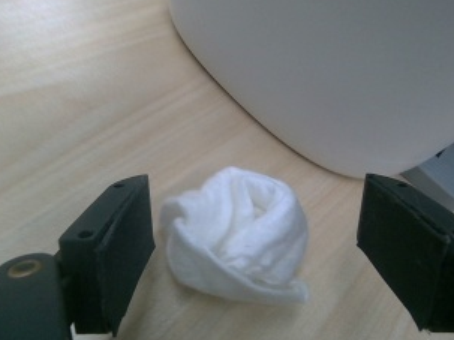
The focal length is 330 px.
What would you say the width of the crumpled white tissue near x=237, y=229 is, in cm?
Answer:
Approximately 4.4 centimeters
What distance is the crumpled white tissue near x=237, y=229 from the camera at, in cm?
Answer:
Approximately 9.6 centimeters
